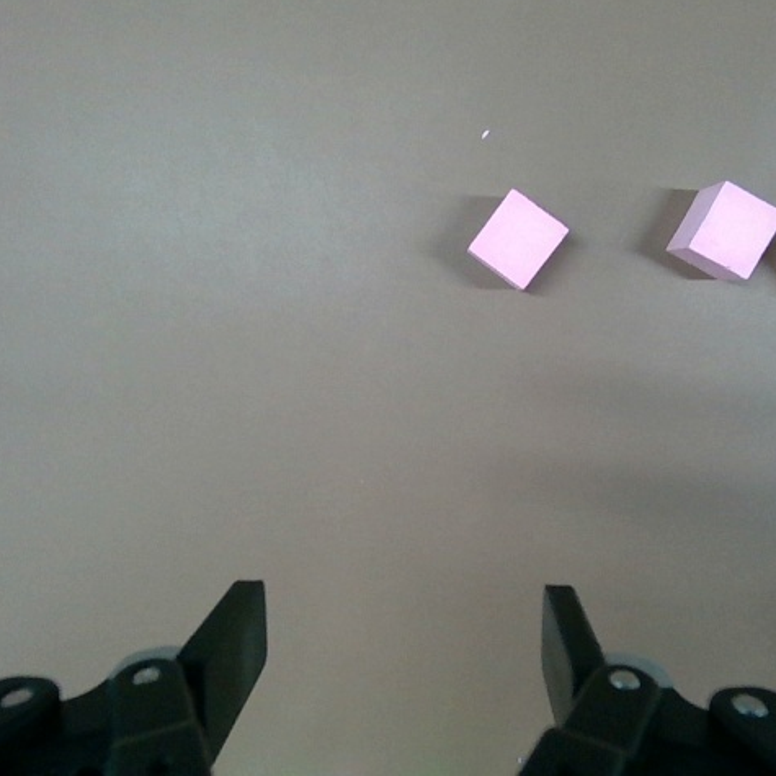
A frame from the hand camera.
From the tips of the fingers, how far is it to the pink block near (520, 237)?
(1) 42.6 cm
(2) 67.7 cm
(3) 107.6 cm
1
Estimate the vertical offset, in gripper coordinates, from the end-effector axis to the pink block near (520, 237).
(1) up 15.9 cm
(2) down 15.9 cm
1
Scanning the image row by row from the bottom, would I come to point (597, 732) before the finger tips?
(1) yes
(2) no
1
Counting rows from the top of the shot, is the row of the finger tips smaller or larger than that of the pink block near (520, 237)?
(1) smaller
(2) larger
2
